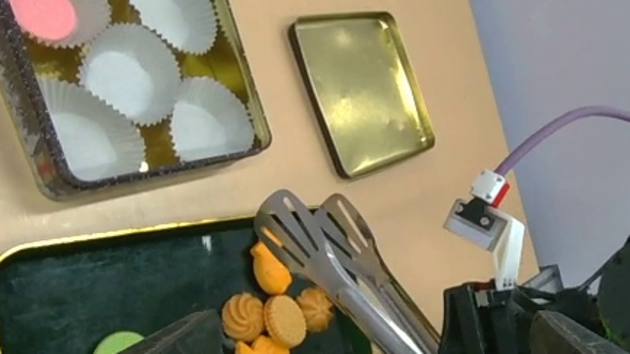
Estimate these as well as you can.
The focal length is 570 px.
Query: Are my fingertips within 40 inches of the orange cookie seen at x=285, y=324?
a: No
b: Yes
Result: b: Yes
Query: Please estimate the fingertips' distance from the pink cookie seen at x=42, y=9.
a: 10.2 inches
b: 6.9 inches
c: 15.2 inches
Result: c: 15.2 inches
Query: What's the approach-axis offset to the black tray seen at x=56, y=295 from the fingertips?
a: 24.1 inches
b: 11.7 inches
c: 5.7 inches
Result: c: 5.7 inches
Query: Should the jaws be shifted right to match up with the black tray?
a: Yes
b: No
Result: b: No
